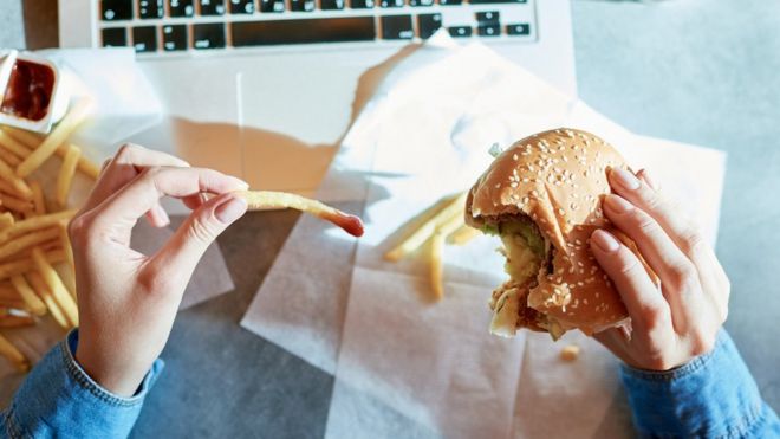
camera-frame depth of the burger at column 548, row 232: 65.6 centimeters
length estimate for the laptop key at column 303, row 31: 10.0 centimeters
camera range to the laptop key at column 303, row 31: 79.9 centimeters
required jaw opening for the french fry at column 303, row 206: 0.9 centimeters
